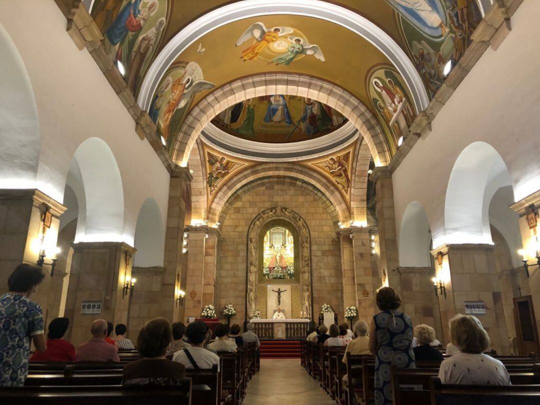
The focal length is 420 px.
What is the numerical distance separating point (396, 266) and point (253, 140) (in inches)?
395

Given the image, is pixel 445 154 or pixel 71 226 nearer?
pixel 445 154

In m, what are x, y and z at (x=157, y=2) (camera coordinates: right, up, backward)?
(-2.26, 4.00, -8.33)

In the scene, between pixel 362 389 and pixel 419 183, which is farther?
pixel 419 183

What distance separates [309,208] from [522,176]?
48.9 ft

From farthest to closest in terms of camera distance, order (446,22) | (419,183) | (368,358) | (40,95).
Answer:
1. (419,183)
2. (446,22)
3. (40,95)
4. (368,358)

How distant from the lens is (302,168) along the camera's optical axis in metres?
19.2

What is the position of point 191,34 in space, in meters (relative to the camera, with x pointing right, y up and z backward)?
(-1.85, 3.94, -9.76)

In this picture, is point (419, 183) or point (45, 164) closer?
point (45, 164)

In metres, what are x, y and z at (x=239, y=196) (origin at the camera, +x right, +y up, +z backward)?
(-1.50, 0.27, -20.20)

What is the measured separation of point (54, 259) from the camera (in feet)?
18.7

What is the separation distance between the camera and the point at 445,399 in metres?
2.28

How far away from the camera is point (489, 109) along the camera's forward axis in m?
6.56

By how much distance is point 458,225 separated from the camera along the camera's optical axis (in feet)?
27.9

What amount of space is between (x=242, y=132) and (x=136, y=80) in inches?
397

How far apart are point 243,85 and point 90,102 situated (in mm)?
6540

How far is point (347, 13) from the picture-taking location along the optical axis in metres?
9.73

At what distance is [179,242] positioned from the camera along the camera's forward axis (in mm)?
11391

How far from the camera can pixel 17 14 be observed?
15.6 feet

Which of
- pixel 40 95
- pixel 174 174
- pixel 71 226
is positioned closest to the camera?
pixel 40 95

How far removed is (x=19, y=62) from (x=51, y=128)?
97 centimetres

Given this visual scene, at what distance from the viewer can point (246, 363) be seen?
8174mm

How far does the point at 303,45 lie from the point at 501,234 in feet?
27.3
